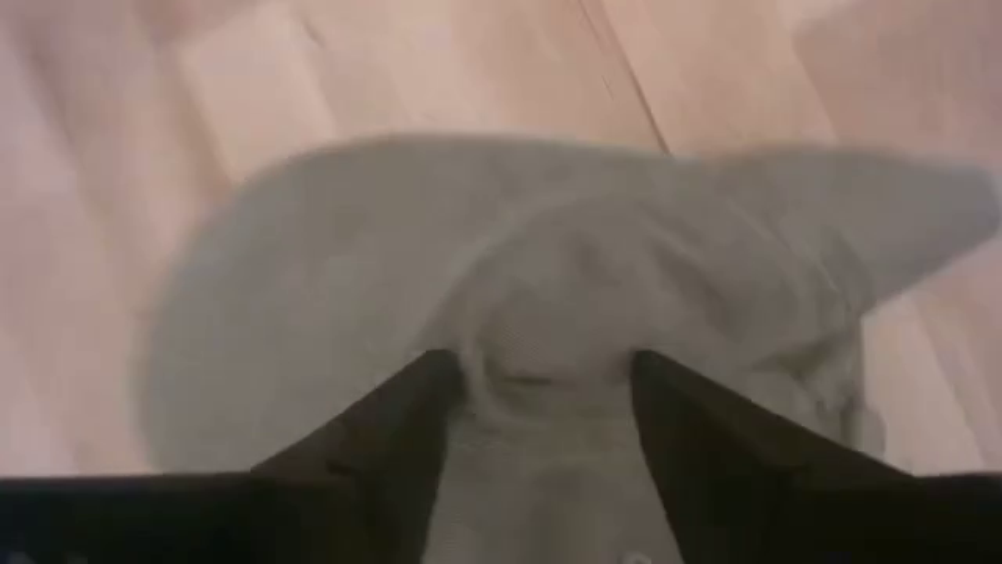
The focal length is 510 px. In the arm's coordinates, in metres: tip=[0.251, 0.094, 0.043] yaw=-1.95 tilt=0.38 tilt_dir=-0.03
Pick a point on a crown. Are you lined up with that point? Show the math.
Crown: pixel (539, 368)
Where the gripper would land: (553, 351)
Error right in the picture ~ -0.004 m
Error up in the picture ~ -0.005 m
Picture right, in the arm's axes = (cos(yaw), sin(yaw)) = (cos(-1.95), sin(-1.95)) = (-0.370, -0.929)
Picture up, in the arm's axes = (-sin(yaw), cos(yaw)) = (0.929, -0.370)
Move = error right * picture right + error up * picture up = -0.004 * (-0.370, -0.929) + (-0.005) * (0.929, -0.370) = (-0.003, 0.006) m
New position = tip + move = (0.251, 0.094) + (-0.003, 0.006) = (0.248, 0.100) m
Distance to move = sqrt((-0.003)**2 + 0.006**2) = 0.007 m
Lined up (within 0.02 m)? 0.007 < 0.02, so yes
